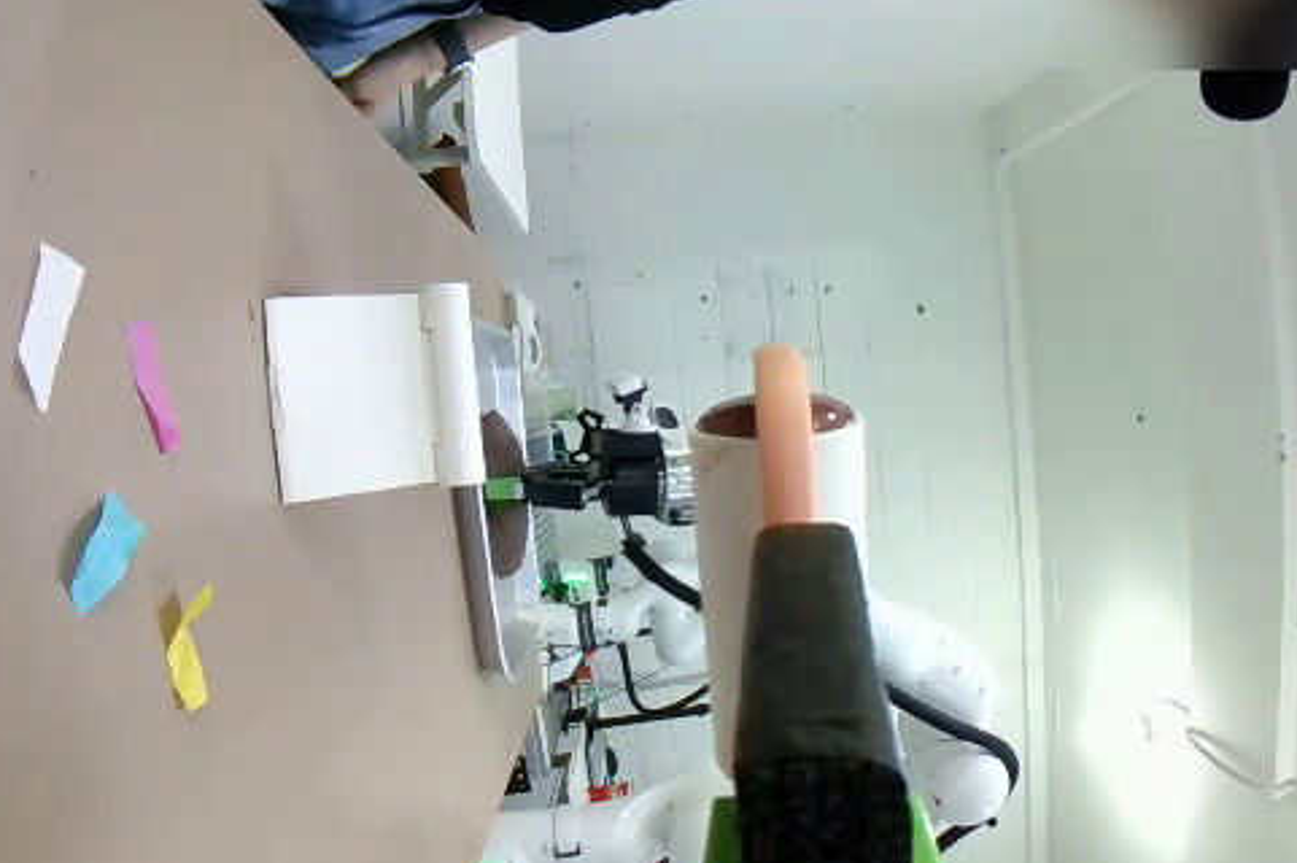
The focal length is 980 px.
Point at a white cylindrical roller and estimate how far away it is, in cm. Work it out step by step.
Position in the image: (446, 300)
Endpoints: (442, 283), (462, 484)
Apparent size = sqrt((462 - 442)**2 + (484 - 283)**2) = 202 px
True size ~ 10.6 cm
Depth = focal length * true size / apparent size = 980 * 10.6 / 202 = 51.4 cm
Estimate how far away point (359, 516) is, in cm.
57.7
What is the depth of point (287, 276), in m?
0.471
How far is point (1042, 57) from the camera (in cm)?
341.4
